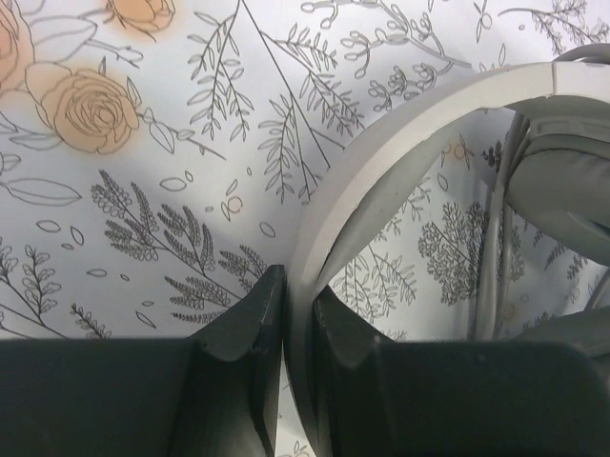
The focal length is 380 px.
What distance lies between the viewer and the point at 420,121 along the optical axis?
0.349 feet

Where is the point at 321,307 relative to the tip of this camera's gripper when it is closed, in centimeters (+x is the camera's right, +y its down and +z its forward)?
(0.8, 0.2, -4.9)

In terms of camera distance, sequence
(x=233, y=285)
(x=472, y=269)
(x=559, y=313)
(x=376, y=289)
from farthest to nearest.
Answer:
(x=559, y=313) > (x=472, y=269) > (x=376, y=289) > (x=233, y=285)

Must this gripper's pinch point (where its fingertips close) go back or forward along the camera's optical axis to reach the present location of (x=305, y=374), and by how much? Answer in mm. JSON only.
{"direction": "back", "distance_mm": 30}

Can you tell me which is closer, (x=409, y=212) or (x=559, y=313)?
(x=409, y=212)

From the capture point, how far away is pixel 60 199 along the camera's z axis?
4.83 inches

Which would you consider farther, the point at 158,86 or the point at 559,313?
the point at 559,313

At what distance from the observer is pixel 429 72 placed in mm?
169

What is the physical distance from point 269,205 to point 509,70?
3.60 inches

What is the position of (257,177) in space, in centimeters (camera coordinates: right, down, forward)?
(-1.5, -2.1, 14.6)

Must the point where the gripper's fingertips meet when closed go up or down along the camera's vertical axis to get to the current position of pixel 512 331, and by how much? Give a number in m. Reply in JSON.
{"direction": "down", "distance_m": 0.039}

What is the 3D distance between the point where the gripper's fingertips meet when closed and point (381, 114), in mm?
80

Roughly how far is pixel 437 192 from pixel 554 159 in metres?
0.049

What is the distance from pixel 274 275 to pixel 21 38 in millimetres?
109

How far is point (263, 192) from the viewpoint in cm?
14.8

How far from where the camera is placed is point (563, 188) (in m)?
0.142

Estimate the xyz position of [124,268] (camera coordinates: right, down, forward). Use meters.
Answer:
(-0.062, 0.013, 0.132)

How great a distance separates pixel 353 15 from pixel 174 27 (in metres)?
0.072

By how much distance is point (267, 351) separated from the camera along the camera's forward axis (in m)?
0.081

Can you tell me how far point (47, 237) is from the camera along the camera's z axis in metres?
0.123

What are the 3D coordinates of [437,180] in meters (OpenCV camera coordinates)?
(0.067, -0.025, 0.178)

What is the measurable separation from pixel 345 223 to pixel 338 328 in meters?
0.038

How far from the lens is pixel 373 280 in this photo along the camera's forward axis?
0.171 m

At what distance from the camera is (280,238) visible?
15.3 centimetres

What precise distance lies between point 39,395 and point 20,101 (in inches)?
4.74

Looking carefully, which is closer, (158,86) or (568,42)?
(158,86)

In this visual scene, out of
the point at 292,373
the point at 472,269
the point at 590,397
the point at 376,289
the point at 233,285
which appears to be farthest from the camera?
the point at 472,269
